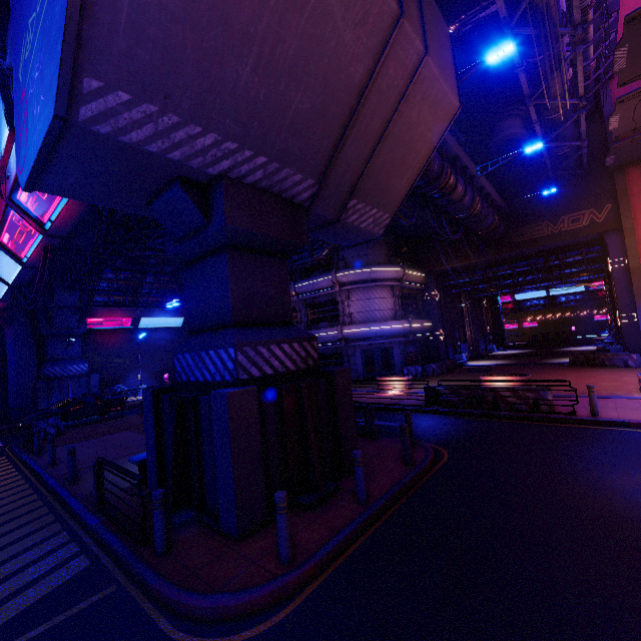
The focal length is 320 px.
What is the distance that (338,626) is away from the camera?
13.5 feet

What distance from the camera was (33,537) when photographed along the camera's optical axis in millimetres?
7102

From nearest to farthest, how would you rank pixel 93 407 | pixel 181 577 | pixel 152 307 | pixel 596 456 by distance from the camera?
pixel 181 577 < pixel 596 456 < pixel 93 407 < pixel 152 307

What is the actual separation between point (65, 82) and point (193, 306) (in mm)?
4934

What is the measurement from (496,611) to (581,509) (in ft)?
11.1

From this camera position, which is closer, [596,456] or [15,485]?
[596,456]

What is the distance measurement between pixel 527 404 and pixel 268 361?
34.8 ft

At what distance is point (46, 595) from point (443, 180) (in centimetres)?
1870

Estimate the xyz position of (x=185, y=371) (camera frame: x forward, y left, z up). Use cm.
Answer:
(835, 351, -132)

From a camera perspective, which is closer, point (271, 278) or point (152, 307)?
point (271, 278)

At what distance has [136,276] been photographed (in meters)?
30.5

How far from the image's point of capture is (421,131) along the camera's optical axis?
10320 mm

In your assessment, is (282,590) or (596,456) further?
(596,456)

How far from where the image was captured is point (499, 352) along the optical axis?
4209 cm

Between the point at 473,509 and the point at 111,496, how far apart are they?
28.9 ft

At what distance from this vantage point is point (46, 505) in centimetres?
872

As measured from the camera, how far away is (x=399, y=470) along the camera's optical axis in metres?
8.26

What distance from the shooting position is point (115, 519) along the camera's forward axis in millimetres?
6965

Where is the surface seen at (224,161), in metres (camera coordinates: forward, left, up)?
(7.08, 2.11, 3.51)

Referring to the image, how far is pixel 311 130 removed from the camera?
7910 mm

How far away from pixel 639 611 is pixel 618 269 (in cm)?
2565

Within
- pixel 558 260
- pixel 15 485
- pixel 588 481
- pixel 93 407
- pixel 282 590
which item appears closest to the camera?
pixel 282 590

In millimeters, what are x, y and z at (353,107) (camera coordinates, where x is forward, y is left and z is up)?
(8219, -835, 5458)
